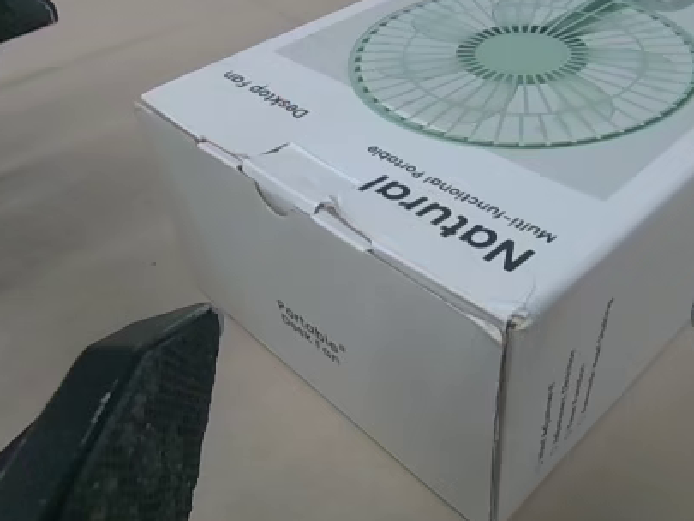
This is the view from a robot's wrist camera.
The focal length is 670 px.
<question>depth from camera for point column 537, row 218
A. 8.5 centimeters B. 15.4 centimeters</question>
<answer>B. 15.4 centimeters</answer>
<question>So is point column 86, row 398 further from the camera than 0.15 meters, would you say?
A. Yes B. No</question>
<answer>B. No</answer>
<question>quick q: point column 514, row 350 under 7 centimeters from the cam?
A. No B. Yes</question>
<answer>A. No</answer>
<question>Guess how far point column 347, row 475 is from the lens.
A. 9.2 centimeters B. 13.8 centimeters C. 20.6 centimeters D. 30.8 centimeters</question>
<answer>C. 20.6 centimeters</answer>
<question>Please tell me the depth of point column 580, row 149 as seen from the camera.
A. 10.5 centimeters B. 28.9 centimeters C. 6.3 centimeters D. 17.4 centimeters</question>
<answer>D. 17.4 centimeters</answer>
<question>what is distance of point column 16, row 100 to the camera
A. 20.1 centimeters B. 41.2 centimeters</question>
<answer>B. 41.2 centimeters</answer>
